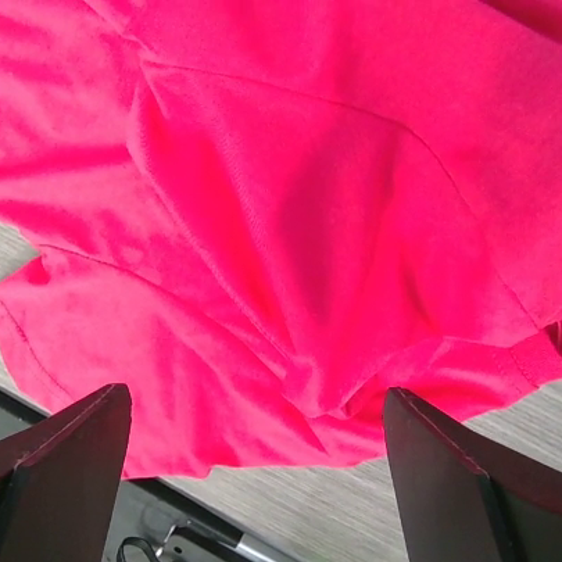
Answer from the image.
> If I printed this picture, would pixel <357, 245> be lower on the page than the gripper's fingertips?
no
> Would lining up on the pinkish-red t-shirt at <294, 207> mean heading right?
yes
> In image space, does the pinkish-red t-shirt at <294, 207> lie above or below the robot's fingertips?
above
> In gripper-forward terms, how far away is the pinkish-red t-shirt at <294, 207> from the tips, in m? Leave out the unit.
0.09
